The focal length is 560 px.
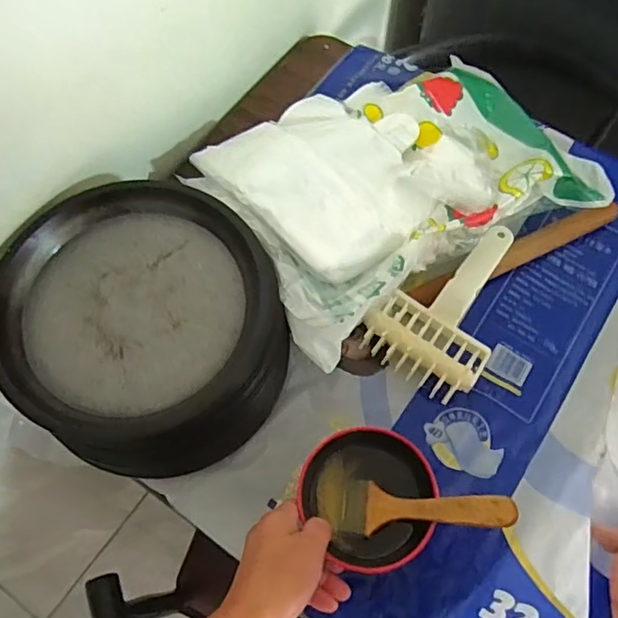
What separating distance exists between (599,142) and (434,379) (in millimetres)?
588

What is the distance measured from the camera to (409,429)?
1.791ft

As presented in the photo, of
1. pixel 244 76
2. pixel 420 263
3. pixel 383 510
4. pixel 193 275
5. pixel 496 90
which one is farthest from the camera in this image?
pixel 244 76

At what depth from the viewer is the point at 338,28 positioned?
0.859 meters

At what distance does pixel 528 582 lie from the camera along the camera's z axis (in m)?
0.478

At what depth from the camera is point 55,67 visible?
47.6 centimetres

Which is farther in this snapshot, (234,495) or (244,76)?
(244,76)

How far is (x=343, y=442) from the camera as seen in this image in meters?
0.486

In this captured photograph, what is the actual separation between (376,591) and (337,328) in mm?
239

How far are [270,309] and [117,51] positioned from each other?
27.5cm

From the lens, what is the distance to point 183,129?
666 millimetres

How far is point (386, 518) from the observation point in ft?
1.539

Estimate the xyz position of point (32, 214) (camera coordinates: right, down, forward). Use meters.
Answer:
(-0.263, -0.089, 0.539)

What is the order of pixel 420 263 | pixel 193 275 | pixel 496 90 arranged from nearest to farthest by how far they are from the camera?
pixel 193 275 → pixel 420 263 → pixel 496 90

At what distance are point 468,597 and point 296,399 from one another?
0.778ft

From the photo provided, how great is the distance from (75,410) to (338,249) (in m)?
0.267

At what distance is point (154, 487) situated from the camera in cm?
52.5

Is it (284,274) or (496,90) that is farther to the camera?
(496,90)

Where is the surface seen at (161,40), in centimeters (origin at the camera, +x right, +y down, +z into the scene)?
(-14.4, -26.2, 55.6)

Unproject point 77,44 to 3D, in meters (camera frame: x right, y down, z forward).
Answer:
(-0.196, -0.224, 0.484)

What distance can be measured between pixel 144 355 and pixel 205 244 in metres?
0.121

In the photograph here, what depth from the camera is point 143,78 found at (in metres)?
0.563

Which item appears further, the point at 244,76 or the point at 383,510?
the point at 244,76
